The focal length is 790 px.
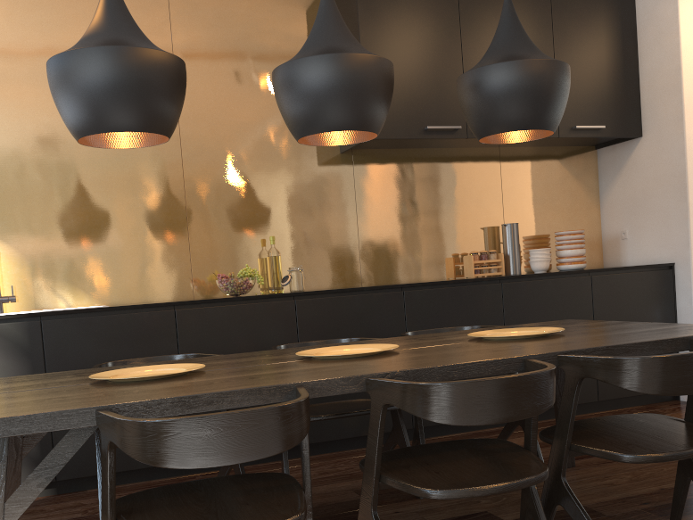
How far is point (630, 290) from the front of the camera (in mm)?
4910

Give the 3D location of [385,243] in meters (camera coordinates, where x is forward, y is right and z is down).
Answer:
(5.13, 0.25, -0.11)

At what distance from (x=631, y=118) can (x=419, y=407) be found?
3.95 m

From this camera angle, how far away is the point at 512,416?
1929mm

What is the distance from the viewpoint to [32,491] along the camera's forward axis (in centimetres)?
186

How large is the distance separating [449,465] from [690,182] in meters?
3.49

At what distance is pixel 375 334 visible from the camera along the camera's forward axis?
14.2ft

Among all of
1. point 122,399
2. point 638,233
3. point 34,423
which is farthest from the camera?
point 638,233

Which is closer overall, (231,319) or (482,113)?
(482,113)

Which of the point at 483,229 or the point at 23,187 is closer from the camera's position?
the point at 23,187

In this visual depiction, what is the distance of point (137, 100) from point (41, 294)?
245cm

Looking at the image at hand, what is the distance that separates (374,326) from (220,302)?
85cm

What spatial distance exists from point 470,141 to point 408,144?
405 mm

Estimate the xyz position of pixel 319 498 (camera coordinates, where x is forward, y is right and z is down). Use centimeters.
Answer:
(335, -12, 103)

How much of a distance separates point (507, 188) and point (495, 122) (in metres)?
2.69

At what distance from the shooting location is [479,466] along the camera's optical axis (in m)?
2.12

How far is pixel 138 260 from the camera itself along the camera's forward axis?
4.60m

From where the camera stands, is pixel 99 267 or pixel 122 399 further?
pixel 99 267

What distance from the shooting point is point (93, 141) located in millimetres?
2559

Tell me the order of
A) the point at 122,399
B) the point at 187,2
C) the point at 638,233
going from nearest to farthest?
1. the point at 122,399
2. the point at 187,2
3. the point at 638,233

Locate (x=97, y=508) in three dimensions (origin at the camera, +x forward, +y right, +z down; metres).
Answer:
(3.44, -1.11, 1.11)

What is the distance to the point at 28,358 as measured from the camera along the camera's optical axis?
372cm

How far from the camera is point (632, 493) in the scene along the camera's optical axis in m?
3.07
